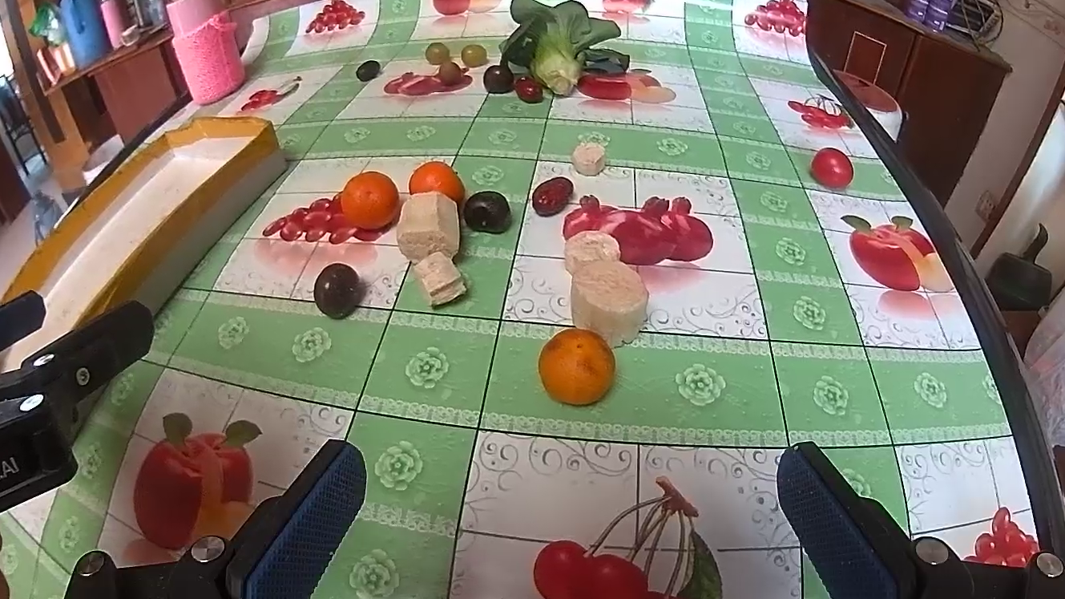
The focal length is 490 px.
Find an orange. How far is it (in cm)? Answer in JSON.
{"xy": [578, 365], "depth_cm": 19.4}
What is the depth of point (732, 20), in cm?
49.5
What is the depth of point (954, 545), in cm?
15.2
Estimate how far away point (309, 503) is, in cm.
7.9
